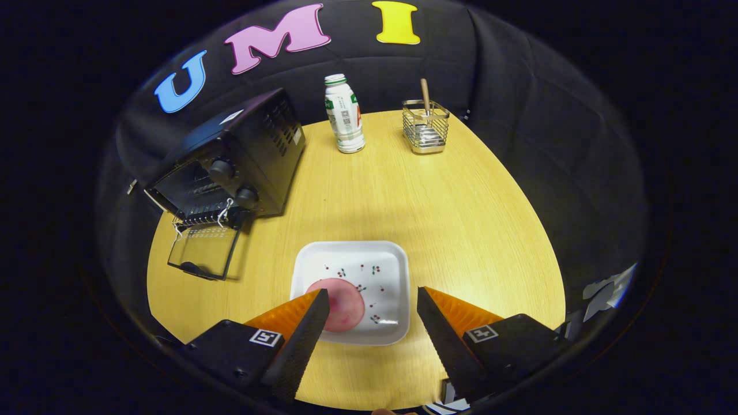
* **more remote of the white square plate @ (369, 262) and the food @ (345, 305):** the white square plate
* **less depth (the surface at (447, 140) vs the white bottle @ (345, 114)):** the white bottle @ (345, 114)
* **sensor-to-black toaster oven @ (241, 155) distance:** 189 millimeters
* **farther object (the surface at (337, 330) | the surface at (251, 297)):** the surface at (251, 297)
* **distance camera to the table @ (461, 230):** 259 millimeters
